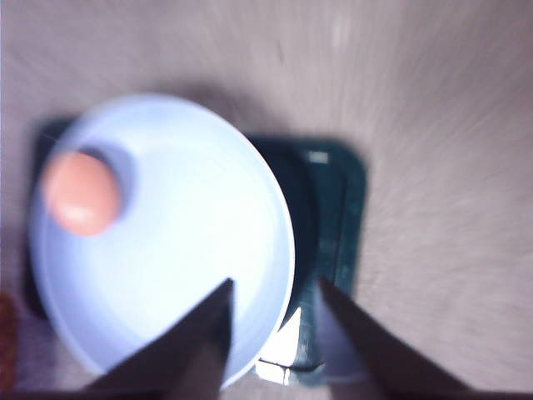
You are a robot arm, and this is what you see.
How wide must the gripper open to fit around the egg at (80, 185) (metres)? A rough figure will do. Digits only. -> 0.05
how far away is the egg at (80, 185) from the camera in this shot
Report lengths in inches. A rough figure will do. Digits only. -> 10
